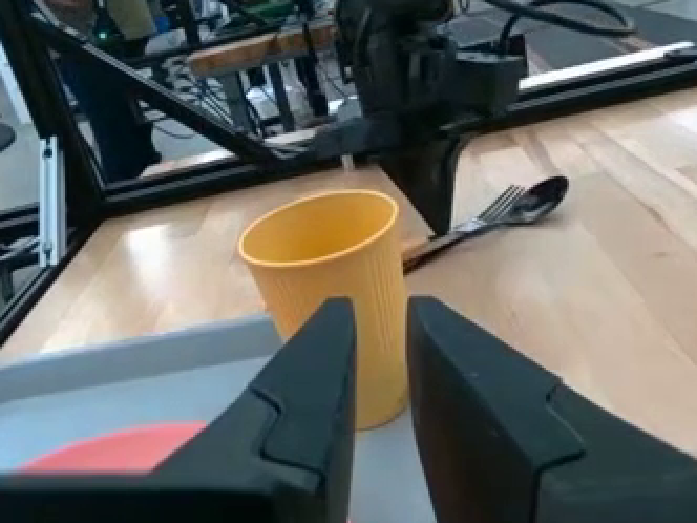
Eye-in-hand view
If the camera faces along -z, as in OpenGL, which would have the larger z coordinate, the yellow cup located at 339,259 or the fork located at 469,229?
the yellow cup
Approaching the yellow cup located at 339,259 to sweep it over to the fork located at 469,229: come at it from the right or left, in camera terms?
left
Suppose someone stood far beyond both objects, looking straight back toward the camera. Which would be nearer to them, the fork located at 469,229 or the yellow cup located at 339,259?
the fork
Poking the fork located at 469,229 so it moves toward the image's vertical centre line: left or right side?
right
